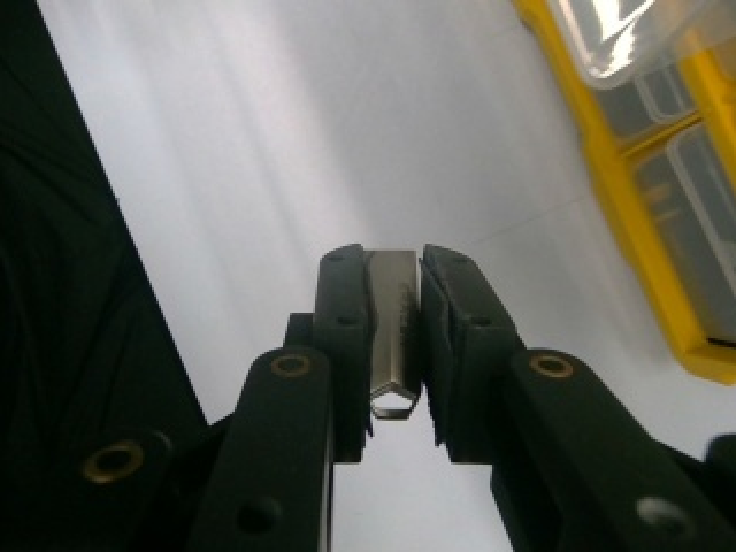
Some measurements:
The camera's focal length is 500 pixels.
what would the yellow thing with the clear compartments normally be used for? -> it's normally used for storing and sorting small items.
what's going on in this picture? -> a black gripper holds a small shiny metal object above a white surface, with a yellow organizer with clear compartments at the upper right and dark fabric on the left.
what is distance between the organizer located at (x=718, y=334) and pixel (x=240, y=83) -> Estimated: 32.6 cm.
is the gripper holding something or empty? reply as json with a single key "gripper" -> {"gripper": "holding something"}
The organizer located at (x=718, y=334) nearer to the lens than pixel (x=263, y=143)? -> yes
